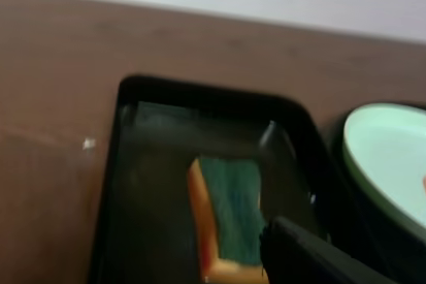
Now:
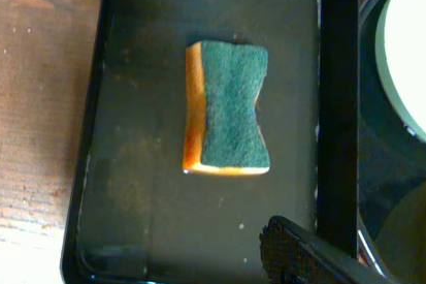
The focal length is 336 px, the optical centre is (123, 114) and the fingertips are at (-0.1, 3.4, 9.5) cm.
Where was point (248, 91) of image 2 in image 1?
[249, 194]
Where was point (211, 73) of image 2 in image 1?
[212, 180]
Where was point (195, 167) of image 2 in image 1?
[215, 269]
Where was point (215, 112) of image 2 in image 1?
[223, 210]
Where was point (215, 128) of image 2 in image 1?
[226, 225]
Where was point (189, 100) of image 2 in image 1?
[196, 212]
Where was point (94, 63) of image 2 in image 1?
[105, 180]
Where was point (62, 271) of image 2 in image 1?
out of view
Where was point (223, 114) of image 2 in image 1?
[231, 213]
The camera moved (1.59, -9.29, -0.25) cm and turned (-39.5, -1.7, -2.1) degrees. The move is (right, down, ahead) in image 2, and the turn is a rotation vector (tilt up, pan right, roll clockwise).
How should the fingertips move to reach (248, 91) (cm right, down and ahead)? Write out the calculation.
Match in image 1: (249, 194)
Lens distortion: small
Corrected for the turn = (249, 194) rotated by (39.5, 1.7, 2.1) degrees = (273, -46)
Shift in y = -46 - 91 = -137 px
Pixels from centre = -46 - 114 = -160 px
Depth = (focal length * move down - pixels from centre * move ahead) / shift = (336 * (-9.29) - (-160) * (-0.25)) / (-137) = (-3121.44 - 40) / (-137) = -3161.44 / (-137) = 23.1 cm
Right of the camera = (x - centre x) * depth / focal length = (248 - 123) * 23.1 / 336 = 8.6 cm
Down from the camera = (y - centre y) * depth / focal length = (91 - 114) * 23.1 / 336 = -1.6 cm
From the fingertips = (right, down, depth) - fingertips = (8.6, -1.6, 23.1) - (-0.1, 3.4, 9.5) = (8.7, -5.0, 13.6) cm
Between the fingers? no
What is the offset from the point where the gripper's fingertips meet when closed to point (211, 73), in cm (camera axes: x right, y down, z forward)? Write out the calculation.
Match in image 1: (212, 180)
Lens distortion: small
Corrected for the turn = (212, 180) rotated by (39.5, 1.7, 2.1) degrees = (236, -64)
Shift in y = -64 - 73 = -137 px
Pixels from centre = -64 - 114 = -178 px
Depth = (focal length * move down - pixels from centre * move ahead) / shift = (336 * (-9.29) - (-178) * (-0.25)) / (-137) = (-3121.44 - 44.5) / (-137) = -3165.94 / (-137) = 23.1 cm
Right of the camera = (x - centre x) * depth / focal length = (211 - 123) * 23.1 / 336 = 6.1 cm
Down from the camera = (y - centre y) * depth / focal length = (73 - 114) * 23.1 / 336 = -2.8 cm
From the fingertips = (right, down, depth) - fingertips = (6.1, -2.8, 23.1) - (-0.1, 3.4, 9.5) = (6.2, -6.2, 13.6) cm
Between the fingers? no
